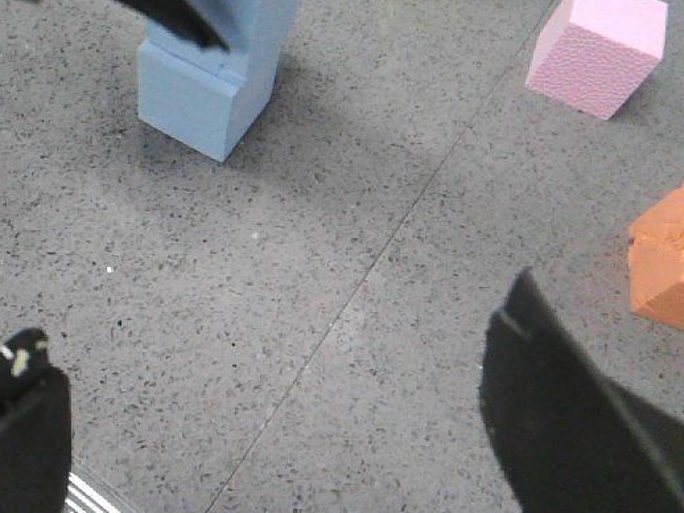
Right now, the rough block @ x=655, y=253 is 12.9 in from the gripper tips.
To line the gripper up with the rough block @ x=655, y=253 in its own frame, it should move 8.5 in right and 3.4 in down.
